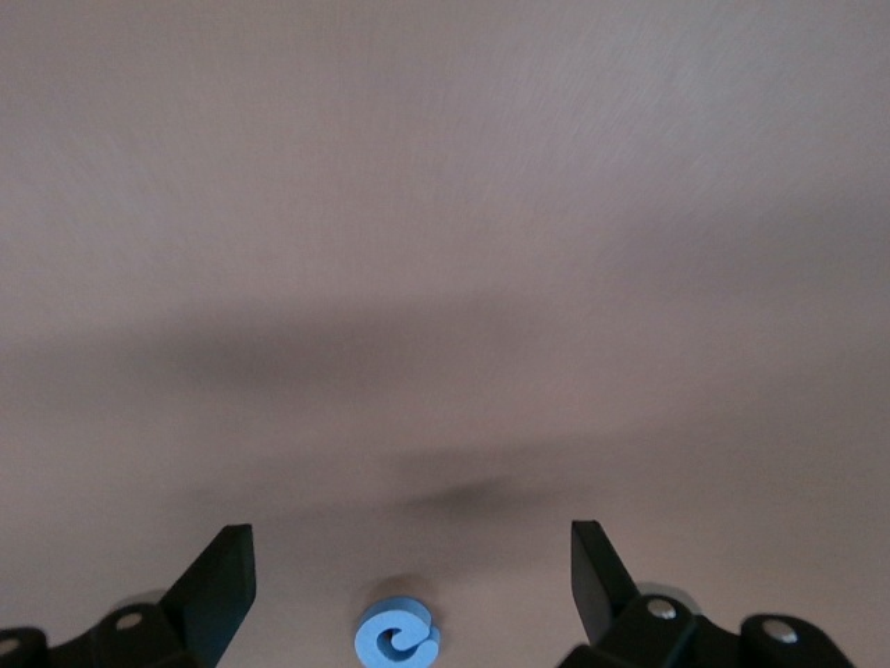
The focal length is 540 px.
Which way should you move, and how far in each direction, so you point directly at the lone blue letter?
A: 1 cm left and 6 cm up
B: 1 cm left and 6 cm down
B
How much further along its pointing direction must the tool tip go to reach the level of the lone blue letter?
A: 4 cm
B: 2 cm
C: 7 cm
A
